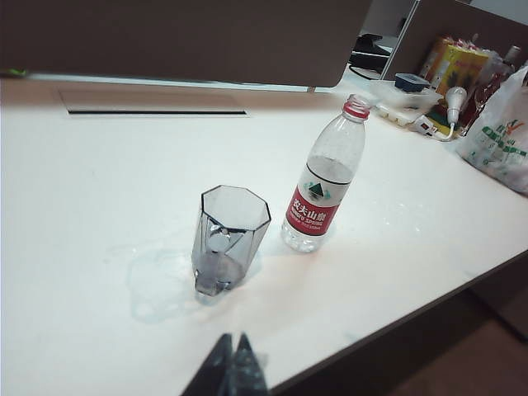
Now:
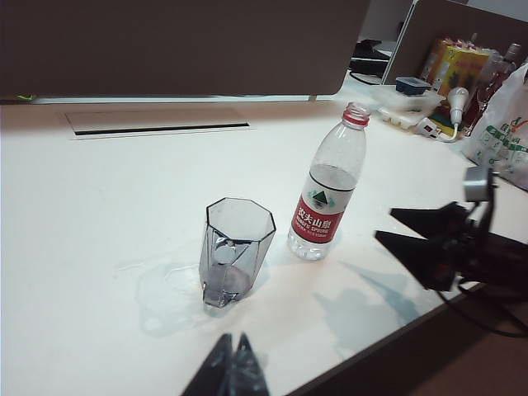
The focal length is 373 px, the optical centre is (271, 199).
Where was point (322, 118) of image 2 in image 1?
[320, 110]
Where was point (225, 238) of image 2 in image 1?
[220, 225]
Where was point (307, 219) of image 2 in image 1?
[302, 211]
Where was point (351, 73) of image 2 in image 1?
[351, 67]
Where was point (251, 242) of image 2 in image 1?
[245, 231]
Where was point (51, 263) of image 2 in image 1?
[41, 244]
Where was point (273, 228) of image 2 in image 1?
[268, 218]
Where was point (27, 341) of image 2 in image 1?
[14, 322]
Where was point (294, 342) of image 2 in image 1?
[284, 333]
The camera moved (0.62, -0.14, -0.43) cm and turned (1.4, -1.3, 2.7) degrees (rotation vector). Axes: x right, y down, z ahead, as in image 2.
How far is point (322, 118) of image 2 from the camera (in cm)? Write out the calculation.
Same point in image 1: (320, 110)
Lens distortion: small
Without the rotation = (320, 110) rotated by (-1.4, 1.3, -2.7) degrees = (324, 117)
Shift in x = 324 - 322 = 2 px, too small to triangulate
Depth: about 104.9 cm
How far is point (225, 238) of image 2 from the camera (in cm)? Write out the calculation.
Same point in image 1: (220, 225)
Lens distortion: small
Without the rotation = (220, 225) rotated by (-1.4, 1.3, -2.7) degrees = (230, 236)
Shift in x = 230 - 225 = 5 px, too small to triangulate
Depth: about 38.6 cm
